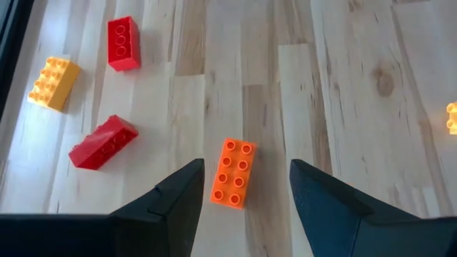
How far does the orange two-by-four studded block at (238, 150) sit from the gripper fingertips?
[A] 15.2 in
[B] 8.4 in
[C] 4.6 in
C
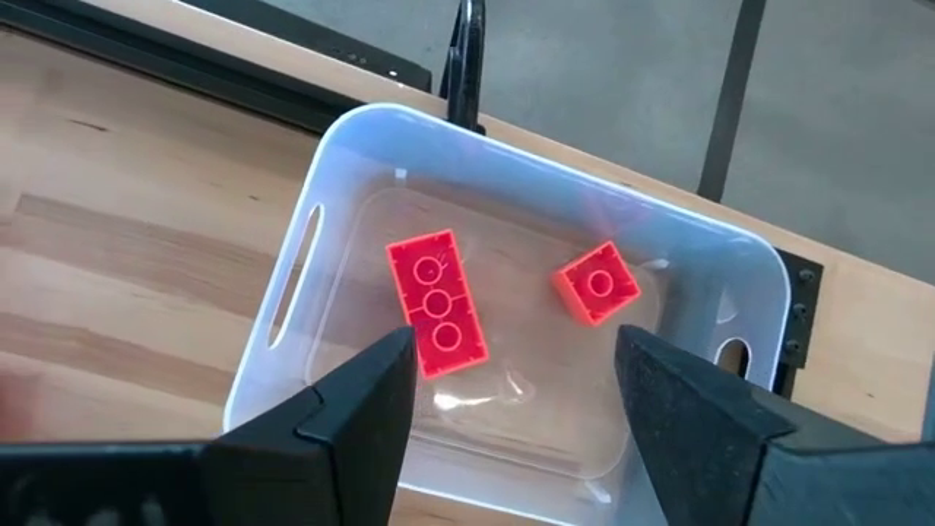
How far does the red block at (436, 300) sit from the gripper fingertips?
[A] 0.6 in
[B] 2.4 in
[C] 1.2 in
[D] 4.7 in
D
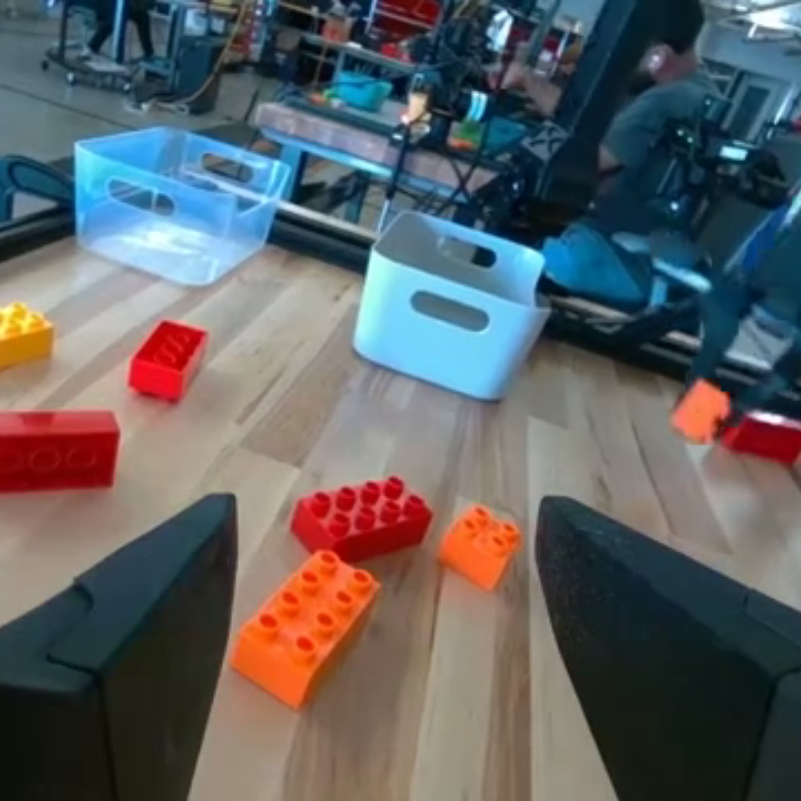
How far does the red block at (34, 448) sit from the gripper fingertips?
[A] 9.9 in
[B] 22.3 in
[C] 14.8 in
A
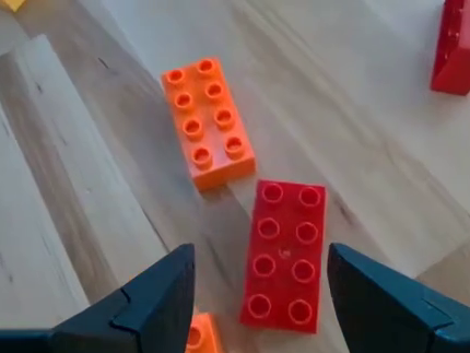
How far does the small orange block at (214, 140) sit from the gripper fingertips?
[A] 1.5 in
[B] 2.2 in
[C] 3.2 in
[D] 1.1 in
C
